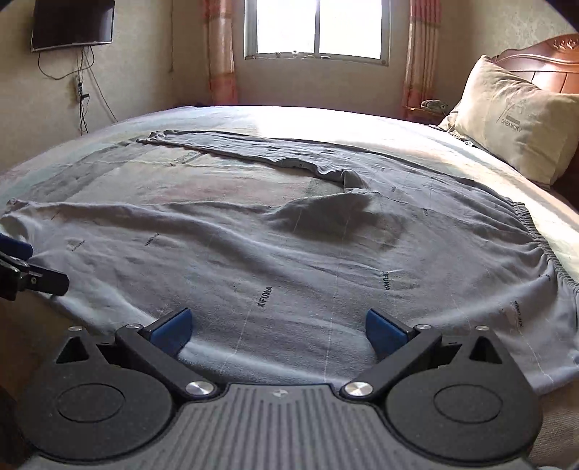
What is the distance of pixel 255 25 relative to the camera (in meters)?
2.043

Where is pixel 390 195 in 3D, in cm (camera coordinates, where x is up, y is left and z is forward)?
(6.1, -12.4, 28.5)

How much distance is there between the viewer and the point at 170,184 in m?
0.333

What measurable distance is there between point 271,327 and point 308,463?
110mm

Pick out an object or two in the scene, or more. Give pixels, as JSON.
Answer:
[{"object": "large bed", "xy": [325, 122]}, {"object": "wall-mounted TV", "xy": [72, 21]}, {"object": "pillow", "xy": [513, 119]}, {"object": "window", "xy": [318, 28]}, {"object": "carved wooden headboard", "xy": [543, 61]}]

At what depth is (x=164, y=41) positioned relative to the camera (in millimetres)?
1848

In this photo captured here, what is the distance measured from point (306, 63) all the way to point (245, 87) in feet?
2.146

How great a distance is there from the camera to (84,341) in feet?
0.221

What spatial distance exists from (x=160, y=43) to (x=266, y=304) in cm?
283.0

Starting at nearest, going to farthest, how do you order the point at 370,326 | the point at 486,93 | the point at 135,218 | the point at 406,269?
the point at 370,326
the point at 406,269
the point at 135,218
the point at 486,93

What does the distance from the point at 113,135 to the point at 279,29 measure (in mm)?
2308

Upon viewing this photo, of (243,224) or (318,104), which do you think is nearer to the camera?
(243,224)

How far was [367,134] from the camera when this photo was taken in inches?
25.12

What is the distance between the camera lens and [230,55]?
6.933 feet

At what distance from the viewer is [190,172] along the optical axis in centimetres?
37.2

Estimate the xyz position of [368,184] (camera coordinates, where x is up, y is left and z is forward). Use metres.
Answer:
(0.076, -0.103, 0.300)

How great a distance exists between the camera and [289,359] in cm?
12.9

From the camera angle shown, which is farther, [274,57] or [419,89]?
[274,57]
